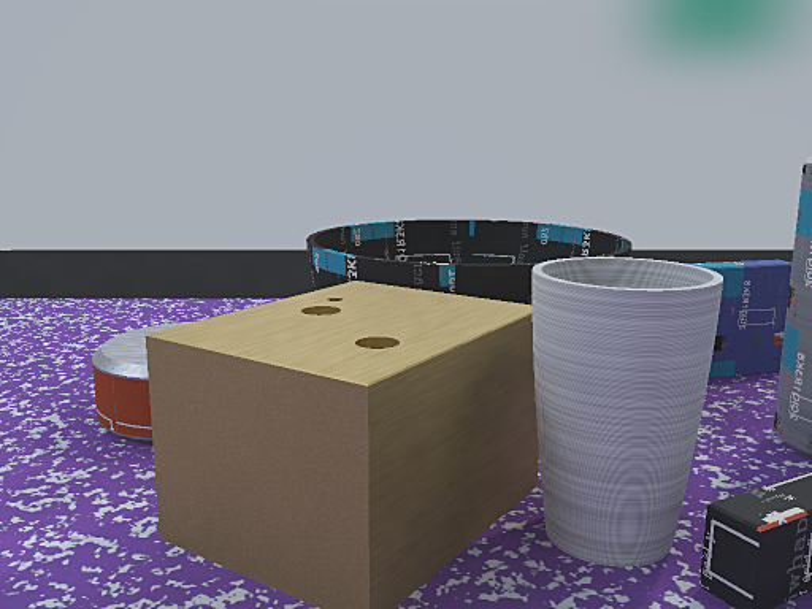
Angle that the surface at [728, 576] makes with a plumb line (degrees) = 0
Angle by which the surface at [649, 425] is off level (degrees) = 85
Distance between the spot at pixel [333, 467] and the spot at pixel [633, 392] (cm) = 9
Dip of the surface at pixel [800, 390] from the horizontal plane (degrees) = 90
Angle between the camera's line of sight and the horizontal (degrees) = 13
